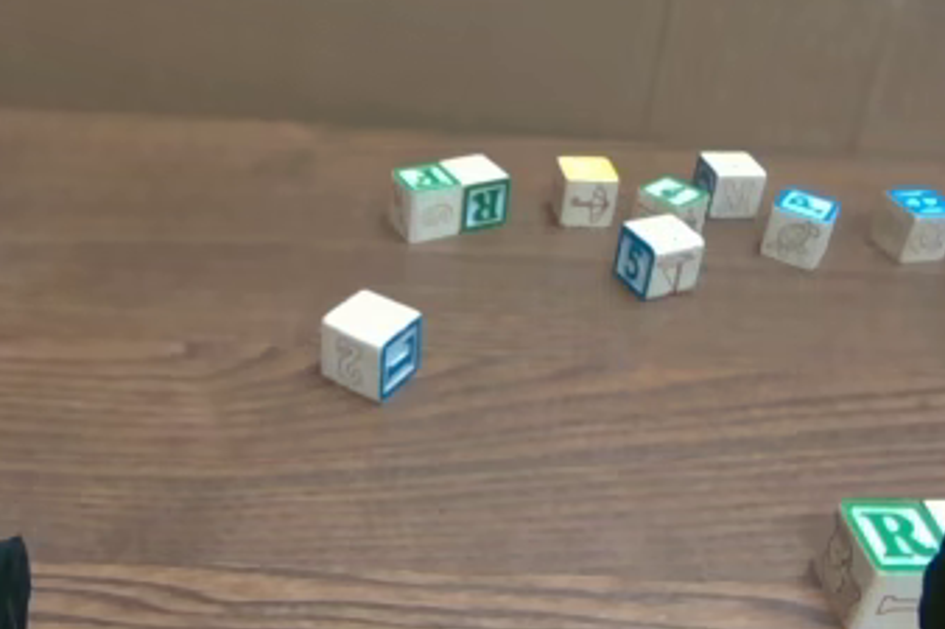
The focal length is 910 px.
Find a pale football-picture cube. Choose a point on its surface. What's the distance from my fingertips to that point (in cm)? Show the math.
Where the fingertips would meet: pixel (433, 570), depth: about 9.5 cm
Pale football-picture cube: pixel (373, 331), depth: about 36.5 cm
Ahead = object depth - fingertip depth = 36.5 - 9.5 = 27.0 cm
Right of the fingertips: about -2.7 cm
Down from the fingertips: about -0.1 cm
Distance = sqrt(ahead^2 + right^2 + down^2) = sqrt(27.0^2 + (-2.7)^2 + (-0.1)^2) = 27.1 cm
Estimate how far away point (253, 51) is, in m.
0.610
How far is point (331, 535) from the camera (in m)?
0.311
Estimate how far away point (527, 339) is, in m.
0.419
